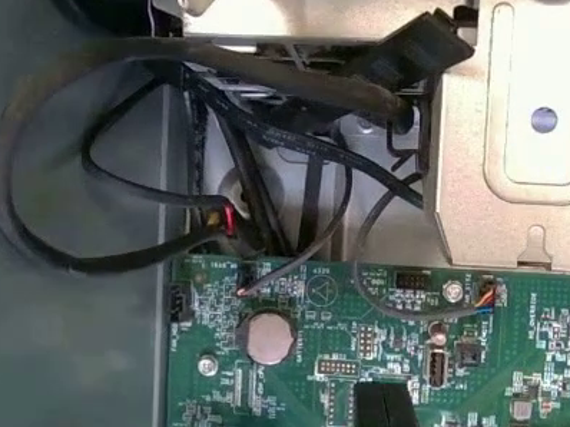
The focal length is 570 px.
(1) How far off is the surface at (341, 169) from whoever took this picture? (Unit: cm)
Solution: About 23.2 cm
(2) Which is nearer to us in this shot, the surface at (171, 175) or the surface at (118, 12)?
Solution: The surface at (118, 12)
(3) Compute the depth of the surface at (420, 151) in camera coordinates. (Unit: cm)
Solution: About 15.1 cm
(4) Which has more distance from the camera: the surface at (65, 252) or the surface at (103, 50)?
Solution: The surface at (65, 252)
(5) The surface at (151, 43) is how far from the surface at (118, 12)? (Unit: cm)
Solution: About 4.4 cm
